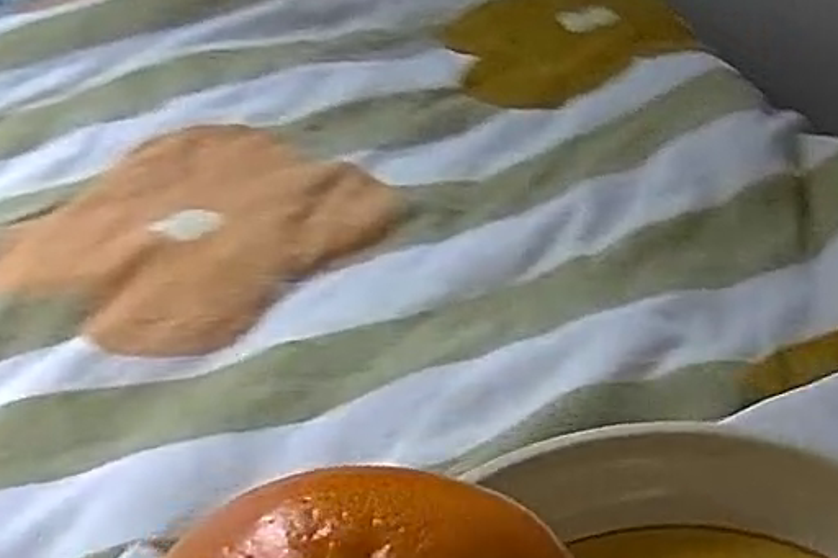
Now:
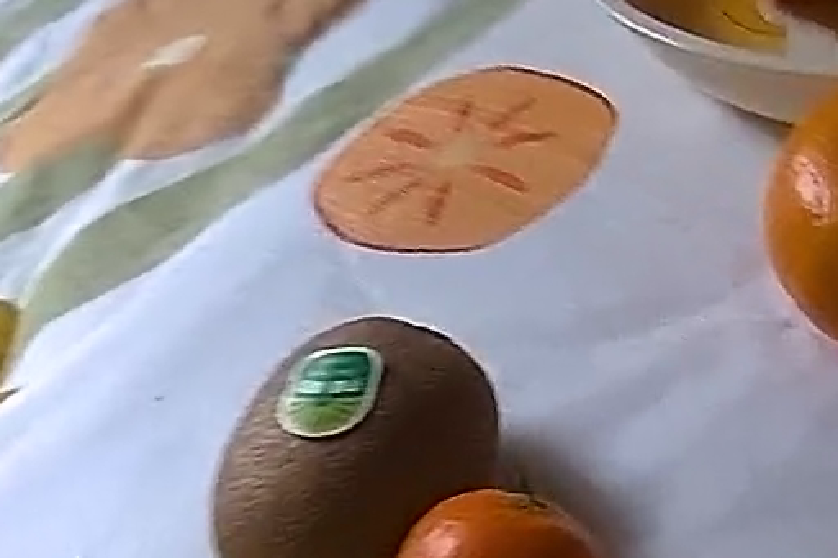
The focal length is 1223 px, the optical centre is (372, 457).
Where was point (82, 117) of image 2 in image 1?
[75, 258]
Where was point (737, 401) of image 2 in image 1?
out of view
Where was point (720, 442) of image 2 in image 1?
out of view
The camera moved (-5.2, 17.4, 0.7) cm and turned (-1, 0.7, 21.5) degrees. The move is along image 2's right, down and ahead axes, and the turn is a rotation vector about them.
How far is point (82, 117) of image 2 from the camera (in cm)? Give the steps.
Match in image 1: (75, 258)
Lens distortion: too large to triangulate
Estimated depth ≈ 82.0 cm
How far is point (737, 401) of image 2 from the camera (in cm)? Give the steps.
Match in image 1: out of view, so can't triangulate
Estimated depth ≈ 23.6 cm
